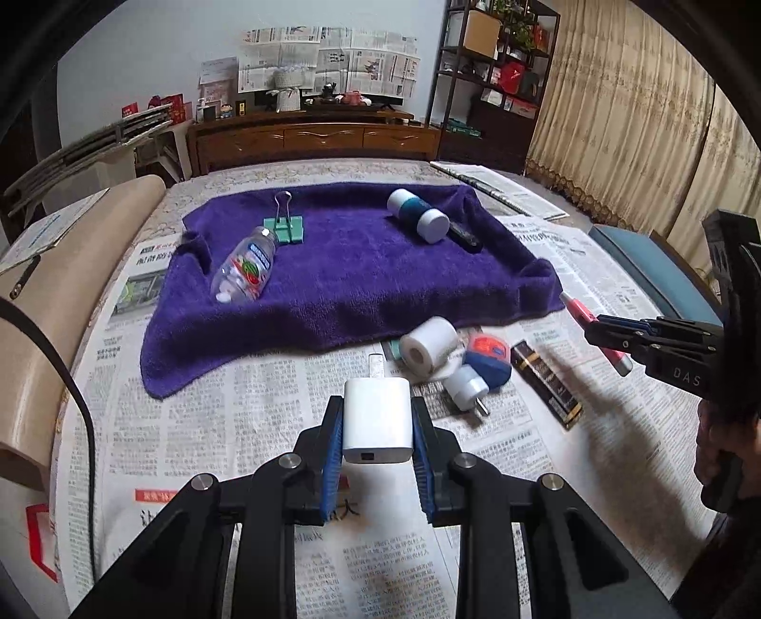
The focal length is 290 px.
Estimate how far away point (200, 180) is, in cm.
42.6
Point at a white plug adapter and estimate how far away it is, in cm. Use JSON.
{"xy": [377, 419], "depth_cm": 10.0}
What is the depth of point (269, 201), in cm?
30.6
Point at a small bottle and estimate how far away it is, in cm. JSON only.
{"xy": [245, 271], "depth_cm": 20.4}
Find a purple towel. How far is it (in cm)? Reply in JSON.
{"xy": [356, 280], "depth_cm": 25.1}
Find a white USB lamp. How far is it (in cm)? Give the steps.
Location: (466, 387)
Edge pixels: (456, 406), (485, 382)
Span in the image = sqrt((485 - 456)^2 + (406 - 382)^2) = 38 px
Actual span ≈ 2.4 cm
Distance from the camera = focal length * actual span / span in the image = 290 * 2.4 / 38 = 18.3 cm
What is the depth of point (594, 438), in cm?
17.2
